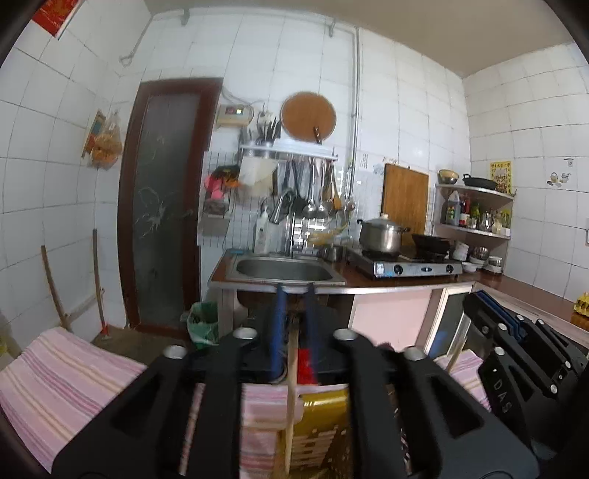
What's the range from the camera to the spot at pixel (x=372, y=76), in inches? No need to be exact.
55 in
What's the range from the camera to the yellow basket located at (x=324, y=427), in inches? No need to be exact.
6 in
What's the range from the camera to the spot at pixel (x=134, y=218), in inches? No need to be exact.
50 in
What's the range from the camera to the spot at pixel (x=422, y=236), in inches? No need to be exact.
50 in
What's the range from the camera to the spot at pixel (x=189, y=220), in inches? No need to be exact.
53 in
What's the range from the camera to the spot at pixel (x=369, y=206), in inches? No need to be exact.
59 in
